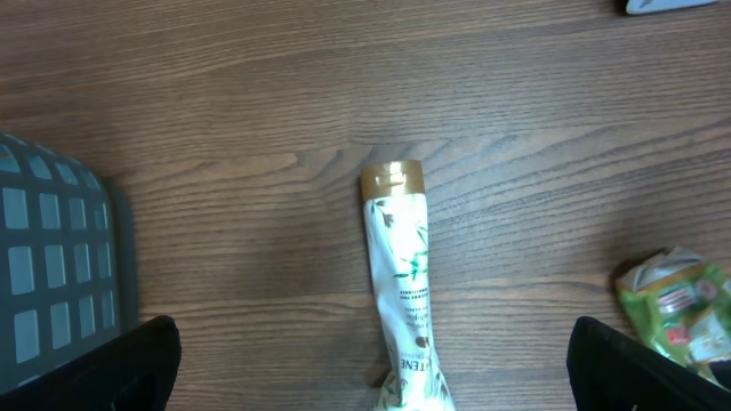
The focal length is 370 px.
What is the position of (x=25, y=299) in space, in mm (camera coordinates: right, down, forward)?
(-189, 51, 203)

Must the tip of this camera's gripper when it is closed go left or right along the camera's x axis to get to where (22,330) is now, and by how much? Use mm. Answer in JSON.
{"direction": "left", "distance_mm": 186}

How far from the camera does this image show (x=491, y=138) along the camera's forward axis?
31.2 cm

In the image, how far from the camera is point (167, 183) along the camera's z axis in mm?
329

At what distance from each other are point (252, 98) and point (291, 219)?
11.4 cm

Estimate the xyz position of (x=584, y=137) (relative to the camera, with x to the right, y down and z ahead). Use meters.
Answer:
(0.181, -0.058, 0.307)

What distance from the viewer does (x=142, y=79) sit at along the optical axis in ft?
1.11

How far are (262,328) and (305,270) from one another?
6.2 cm

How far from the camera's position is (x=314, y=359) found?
31.0 centimetres

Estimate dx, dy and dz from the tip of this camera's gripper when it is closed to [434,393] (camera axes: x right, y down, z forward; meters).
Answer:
(0.047, 0.095, 0.160)

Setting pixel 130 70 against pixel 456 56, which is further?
pixel 130 70

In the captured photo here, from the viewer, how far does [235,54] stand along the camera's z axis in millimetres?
333

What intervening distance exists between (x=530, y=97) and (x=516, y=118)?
0.070 ft

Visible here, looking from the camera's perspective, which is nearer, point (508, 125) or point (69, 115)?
point (508, 125)

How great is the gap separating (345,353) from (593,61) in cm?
32.2

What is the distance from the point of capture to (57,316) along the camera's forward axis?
22.4 cm

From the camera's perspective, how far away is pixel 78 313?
0.24m

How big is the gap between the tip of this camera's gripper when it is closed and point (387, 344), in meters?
0.20

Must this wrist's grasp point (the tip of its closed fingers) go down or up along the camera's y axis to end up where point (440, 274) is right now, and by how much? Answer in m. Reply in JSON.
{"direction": "down", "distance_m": 0.022}

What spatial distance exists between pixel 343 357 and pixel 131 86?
309mm

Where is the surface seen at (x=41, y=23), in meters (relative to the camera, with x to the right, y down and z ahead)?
(-0.309, -0.174, 0.349)

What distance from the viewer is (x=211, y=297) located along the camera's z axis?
319mm

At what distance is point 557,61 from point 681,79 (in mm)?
101

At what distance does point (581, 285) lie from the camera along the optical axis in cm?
29.9

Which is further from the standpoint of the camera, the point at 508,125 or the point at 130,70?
the point at 130,70
